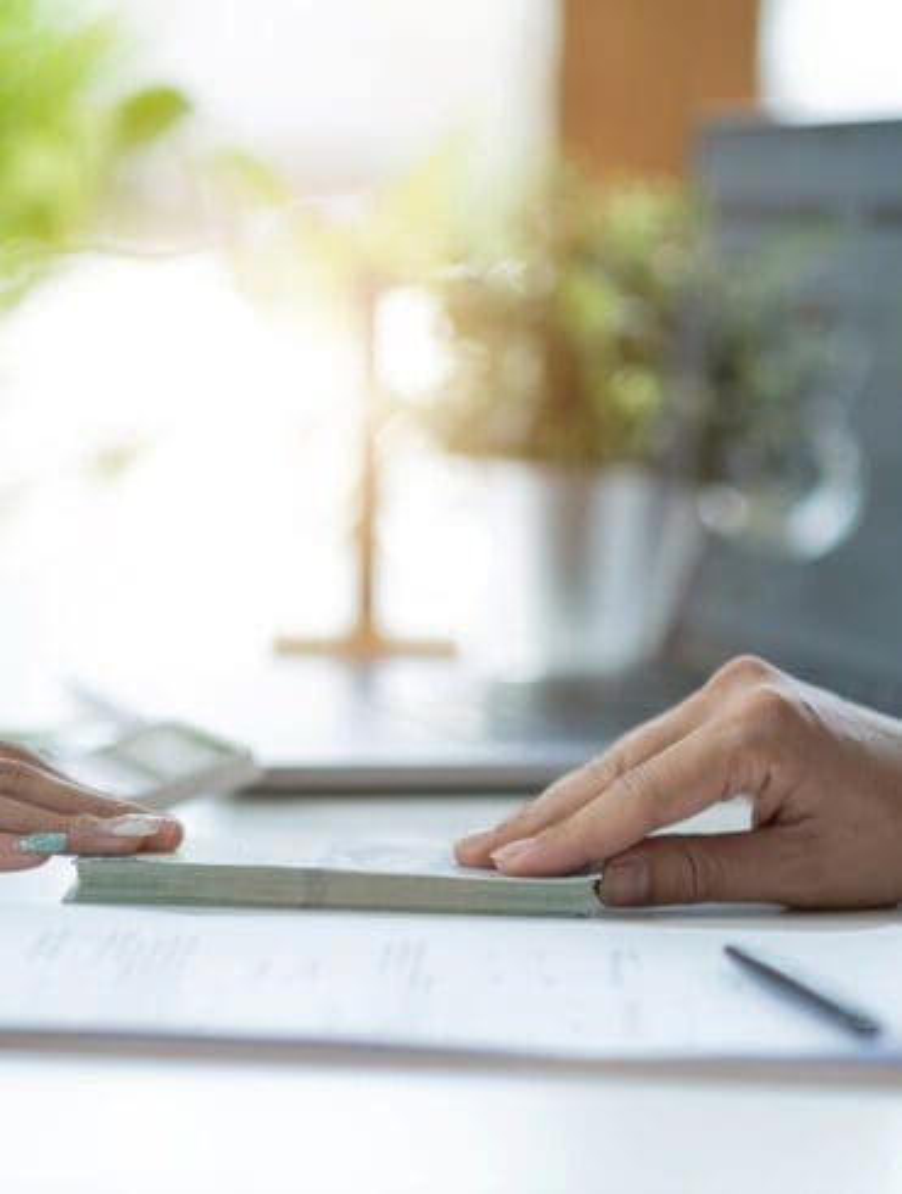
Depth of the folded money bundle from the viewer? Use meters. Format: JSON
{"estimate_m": 1.19}
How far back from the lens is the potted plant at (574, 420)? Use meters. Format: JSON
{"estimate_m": 1.79}
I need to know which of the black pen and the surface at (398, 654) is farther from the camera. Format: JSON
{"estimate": "surface at (398, 654)"}
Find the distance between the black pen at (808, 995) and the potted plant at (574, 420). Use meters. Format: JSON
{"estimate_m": 0.73}
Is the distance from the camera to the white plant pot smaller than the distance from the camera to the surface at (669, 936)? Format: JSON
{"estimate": false}
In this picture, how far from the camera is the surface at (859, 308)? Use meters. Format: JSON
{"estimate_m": 1.80}
